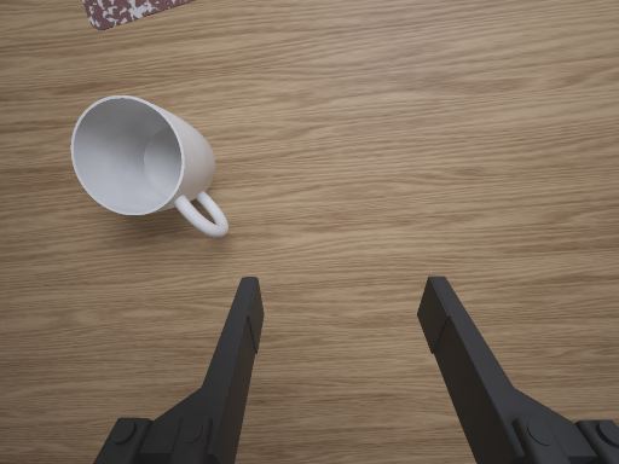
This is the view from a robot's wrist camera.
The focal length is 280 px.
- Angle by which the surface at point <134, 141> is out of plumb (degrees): 8
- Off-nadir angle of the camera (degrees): 11
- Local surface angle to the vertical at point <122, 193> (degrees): 3
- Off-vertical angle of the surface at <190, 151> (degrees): 1
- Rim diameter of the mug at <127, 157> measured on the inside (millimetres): 75
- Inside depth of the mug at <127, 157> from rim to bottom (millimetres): 68
